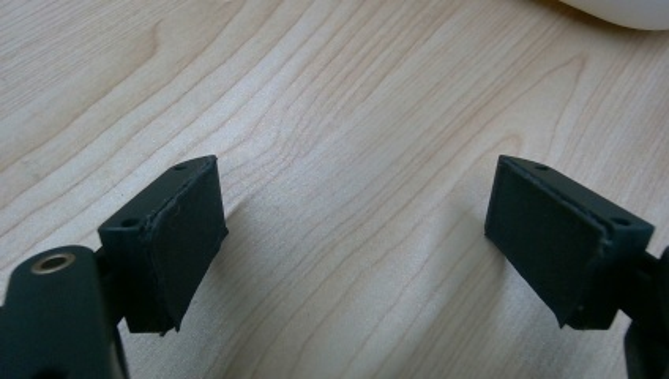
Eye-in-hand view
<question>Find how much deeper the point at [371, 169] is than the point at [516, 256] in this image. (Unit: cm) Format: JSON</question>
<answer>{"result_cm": 4}</answer>
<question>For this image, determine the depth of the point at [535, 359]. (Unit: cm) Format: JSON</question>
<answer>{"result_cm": 11}</answer>
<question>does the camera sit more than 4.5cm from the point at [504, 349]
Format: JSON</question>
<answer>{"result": true}</answer>
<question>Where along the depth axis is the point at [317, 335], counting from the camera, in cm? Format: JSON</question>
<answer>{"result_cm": 11}</answer>
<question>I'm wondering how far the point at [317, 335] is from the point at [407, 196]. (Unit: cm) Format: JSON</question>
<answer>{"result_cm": 6}</answer>
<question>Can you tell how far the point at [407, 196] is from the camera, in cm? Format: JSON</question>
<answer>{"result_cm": 13}</answer>
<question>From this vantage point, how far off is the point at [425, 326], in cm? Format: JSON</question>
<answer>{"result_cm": 11}</answer>
